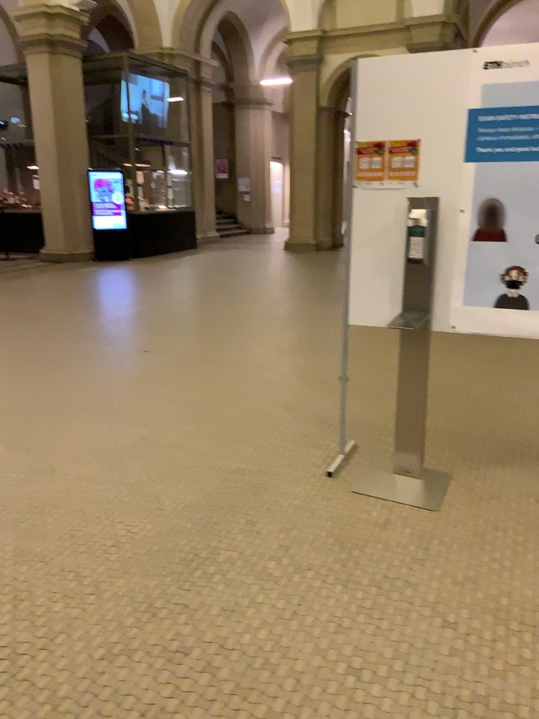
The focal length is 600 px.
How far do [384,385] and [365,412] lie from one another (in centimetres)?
60

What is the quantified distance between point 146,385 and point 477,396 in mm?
2343

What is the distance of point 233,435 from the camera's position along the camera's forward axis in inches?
137

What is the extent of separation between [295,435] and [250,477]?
58 cm

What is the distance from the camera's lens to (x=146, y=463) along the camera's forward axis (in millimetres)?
3125

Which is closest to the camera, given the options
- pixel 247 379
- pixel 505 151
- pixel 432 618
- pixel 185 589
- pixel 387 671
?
pixel 387 671

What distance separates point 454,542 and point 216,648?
3.54 ft

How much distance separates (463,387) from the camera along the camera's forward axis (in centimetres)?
428

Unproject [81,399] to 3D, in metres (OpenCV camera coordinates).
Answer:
(-1.28, 0.32, 4.07)

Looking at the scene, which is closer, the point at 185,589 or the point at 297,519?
the point at 185,589

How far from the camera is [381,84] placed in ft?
8.75

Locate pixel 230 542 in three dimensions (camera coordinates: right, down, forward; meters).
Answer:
(-0.16, 0.77, 2.42)

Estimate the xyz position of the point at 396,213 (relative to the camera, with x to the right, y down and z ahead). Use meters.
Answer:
(0.59, -0.64, 2.76)

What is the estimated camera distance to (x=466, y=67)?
98.0 inches

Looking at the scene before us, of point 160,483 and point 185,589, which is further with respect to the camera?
point 160,483

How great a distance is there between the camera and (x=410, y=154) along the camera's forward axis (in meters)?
2.67

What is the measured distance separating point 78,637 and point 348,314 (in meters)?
1.80

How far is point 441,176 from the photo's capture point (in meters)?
2.62

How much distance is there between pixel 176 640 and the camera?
1.89 meters

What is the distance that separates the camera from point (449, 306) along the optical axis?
9.01 ft

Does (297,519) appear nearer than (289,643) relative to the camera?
No

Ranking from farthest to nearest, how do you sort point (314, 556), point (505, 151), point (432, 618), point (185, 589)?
1. point (505, 151)
2. point (314, 556)
3. point (185, 589)
4. point (432, 618)

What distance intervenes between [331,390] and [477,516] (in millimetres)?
1735
